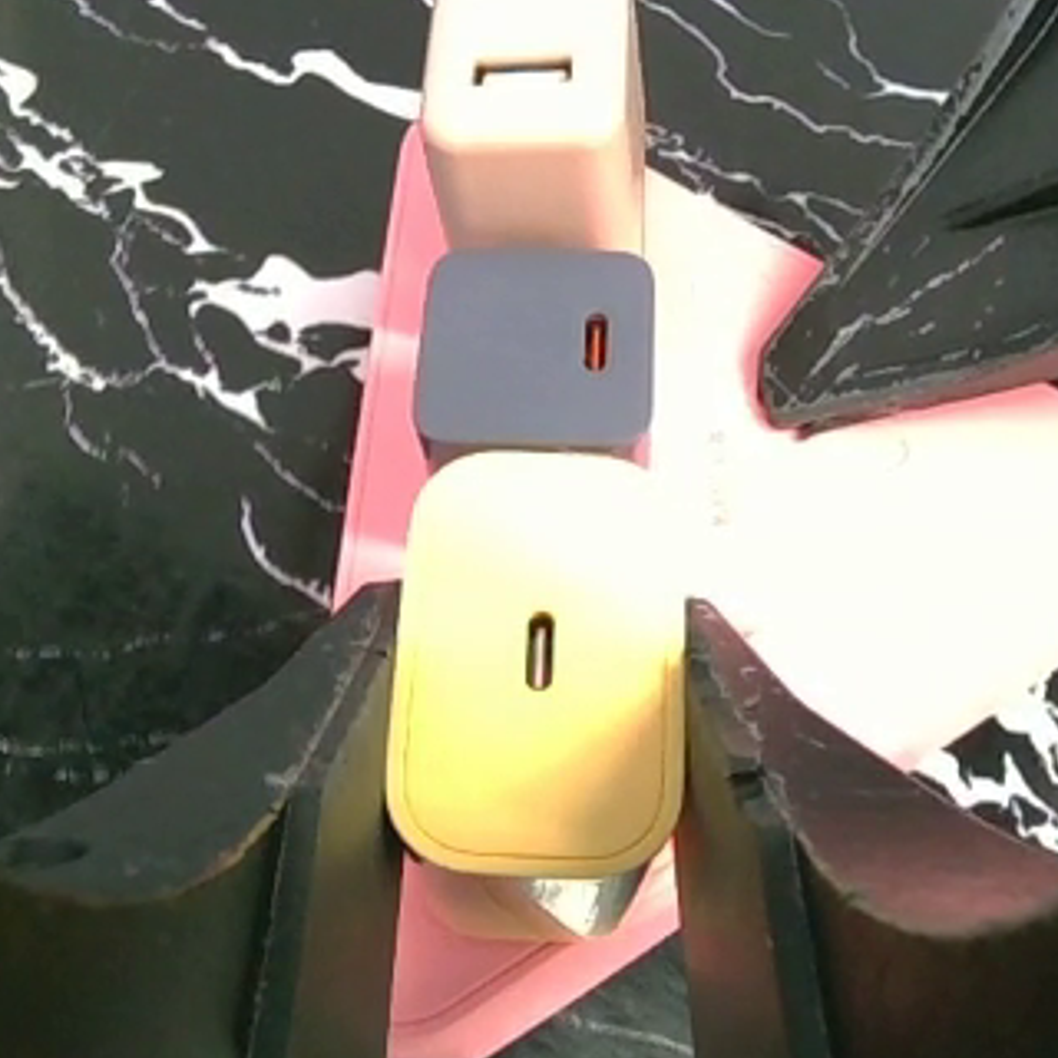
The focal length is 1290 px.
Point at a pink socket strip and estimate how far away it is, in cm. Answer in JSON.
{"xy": [914, 567], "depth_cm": 17.6}
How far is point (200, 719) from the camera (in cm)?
19.0
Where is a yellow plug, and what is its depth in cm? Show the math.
Pixel: (540, 616)
Edges: (529, 877), (551, 454)
Size in pixels = √((551 − 529)² + (877 − 454)²) = 424 px
Real size ≈ 4.2 cm
Depth = focal length × real size / size in pixels = 1290 × 4.2 / 424 = 12.8 cm
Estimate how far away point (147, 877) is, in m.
0.069
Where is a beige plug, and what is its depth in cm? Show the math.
Pixel: (533, 104)
Edges: (424, 85), (639, 85)
Size in pixels = 639 − 424 = 215 px
Real size ≈ 2.8 cm
Depth = focal length × real size / size in pixels = 1290 × 2.8 / 215 = 16.8 cm
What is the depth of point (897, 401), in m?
0.181
